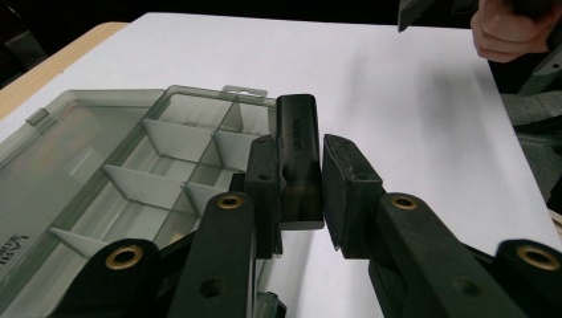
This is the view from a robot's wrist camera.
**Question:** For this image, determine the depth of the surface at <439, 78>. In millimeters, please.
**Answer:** 324 millimeters.

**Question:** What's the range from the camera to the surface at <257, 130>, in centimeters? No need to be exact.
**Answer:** 26 centimeters.

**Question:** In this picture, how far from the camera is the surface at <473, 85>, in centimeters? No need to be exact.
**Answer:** 31 centimeters.

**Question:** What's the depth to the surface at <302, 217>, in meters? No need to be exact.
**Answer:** 0.09 meters.

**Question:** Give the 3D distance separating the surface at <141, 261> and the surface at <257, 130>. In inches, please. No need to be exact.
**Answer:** 8 inches.

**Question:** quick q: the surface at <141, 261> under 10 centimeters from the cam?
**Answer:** Yes.

